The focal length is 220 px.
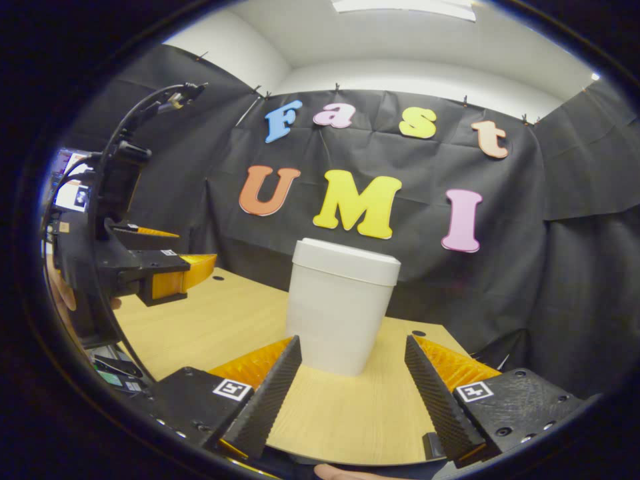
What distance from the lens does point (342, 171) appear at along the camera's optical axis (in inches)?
36.76

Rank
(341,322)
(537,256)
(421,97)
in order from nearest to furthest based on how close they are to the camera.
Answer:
(341,322), (537,256), (421,97)

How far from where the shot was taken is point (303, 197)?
0.987 m

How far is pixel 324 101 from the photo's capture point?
1032 millimetres

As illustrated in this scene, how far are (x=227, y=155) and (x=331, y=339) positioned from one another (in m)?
1.209

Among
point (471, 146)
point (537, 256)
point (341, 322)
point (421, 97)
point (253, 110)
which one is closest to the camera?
point (341, 322)

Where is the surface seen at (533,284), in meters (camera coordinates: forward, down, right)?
(0.566, 0.218, 0.926)

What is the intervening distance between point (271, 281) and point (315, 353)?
663 mm

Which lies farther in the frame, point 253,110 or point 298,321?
point 253,110

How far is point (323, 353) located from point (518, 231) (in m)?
0.941

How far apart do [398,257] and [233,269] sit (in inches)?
32.48

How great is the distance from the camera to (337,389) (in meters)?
0.313

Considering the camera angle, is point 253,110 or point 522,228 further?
point 253,110

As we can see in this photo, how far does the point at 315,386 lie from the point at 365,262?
0.947 ft

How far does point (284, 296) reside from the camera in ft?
2.921

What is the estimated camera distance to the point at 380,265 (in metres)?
0.347

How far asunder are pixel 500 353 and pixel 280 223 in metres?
1.271

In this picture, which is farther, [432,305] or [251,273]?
[251,273]

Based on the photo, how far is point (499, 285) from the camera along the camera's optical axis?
652mm

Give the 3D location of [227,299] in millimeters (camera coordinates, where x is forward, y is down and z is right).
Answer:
(699, 233, -344)

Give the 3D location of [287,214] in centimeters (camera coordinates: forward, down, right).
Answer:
(99.4, -13.5, -15.3)

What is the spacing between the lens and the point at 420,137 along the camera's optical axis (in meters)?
0.854

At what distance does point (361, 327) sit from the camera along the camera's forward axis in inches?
13.87
